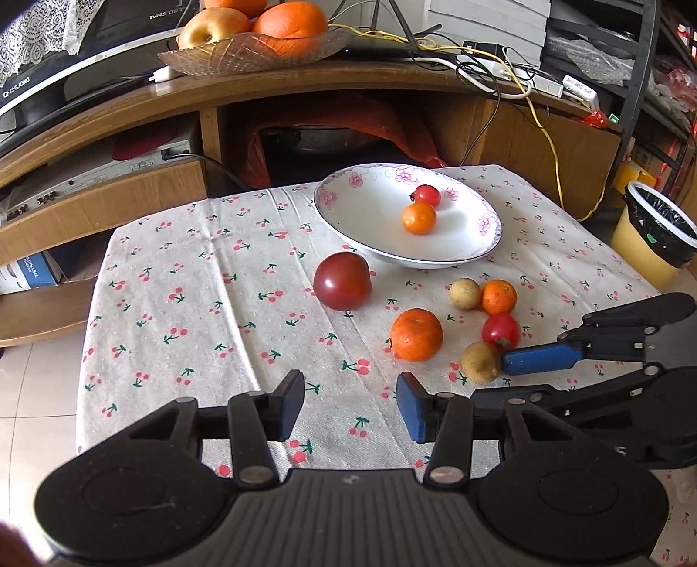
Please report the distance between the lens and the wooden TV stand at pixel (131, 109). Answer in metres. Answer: 0.226 metres
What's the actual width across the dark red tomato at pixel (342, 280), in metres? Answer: 0.040 metres
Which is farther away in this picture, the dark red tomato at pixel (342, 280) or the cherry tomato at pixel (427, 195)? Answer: the cherry tomato
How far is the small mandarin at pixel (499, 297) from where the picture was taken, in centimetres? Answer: 23.4 centimetres
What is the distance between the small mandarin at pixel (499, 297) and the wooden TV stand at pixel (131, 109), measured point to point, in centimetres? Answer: 38.6 centimetres
